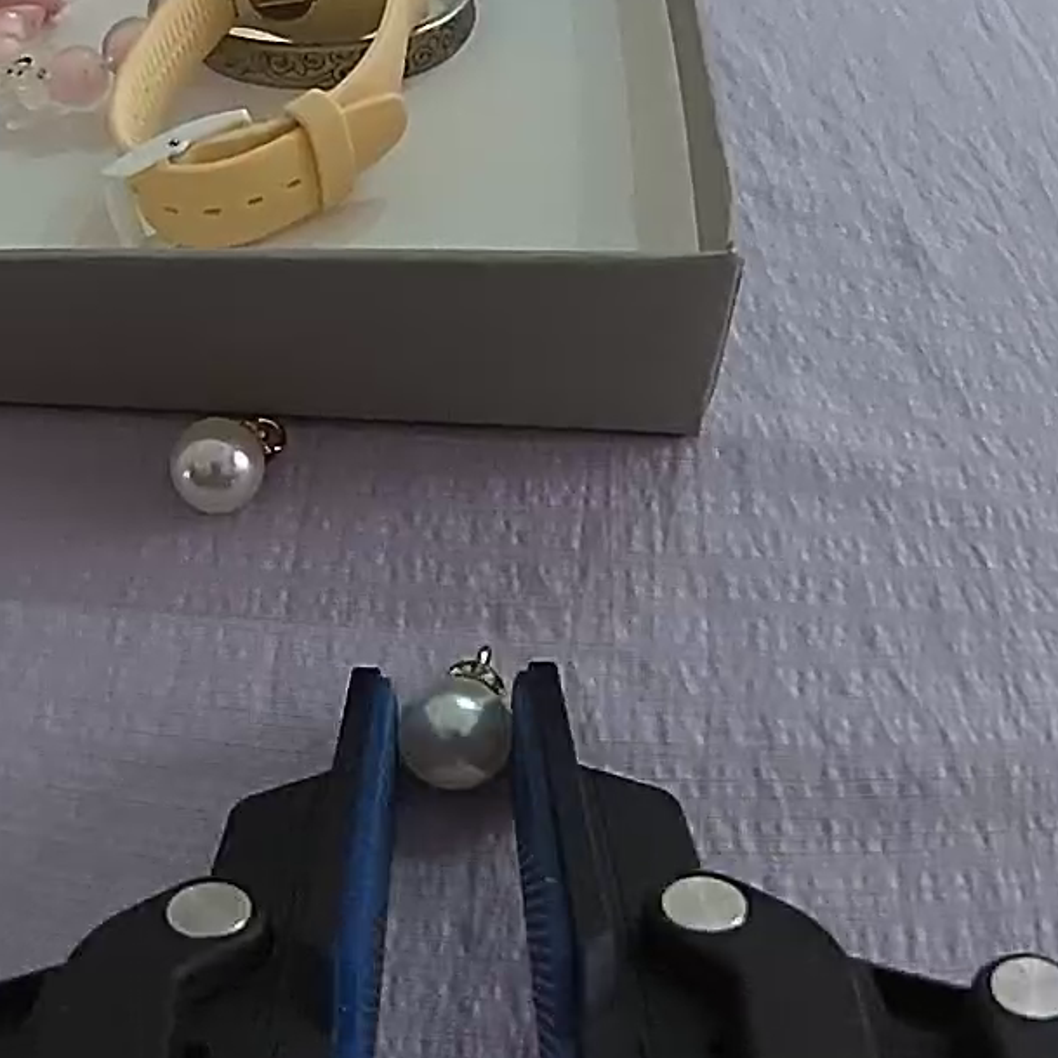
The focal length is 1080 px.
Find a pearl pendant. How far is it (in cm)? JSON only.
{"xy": [454, 735], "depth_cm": 11.9}
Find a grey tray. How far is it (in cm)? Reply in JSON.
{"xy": [42, 350], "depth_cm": 14.8}
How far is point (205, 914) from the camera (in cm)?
7.5
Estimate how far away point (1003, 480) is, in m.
0.150
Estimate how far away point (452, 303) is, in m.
0.136
